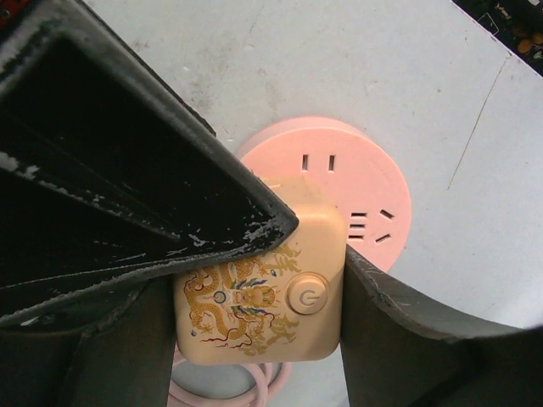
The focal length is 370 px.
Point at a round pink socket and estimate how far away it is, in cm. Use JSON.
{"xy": [315, 147], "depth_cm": 17.6}
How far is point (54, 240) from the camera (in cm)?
7.4
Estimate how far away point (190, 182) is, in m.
0.080
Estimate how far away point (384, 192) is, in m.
0.187
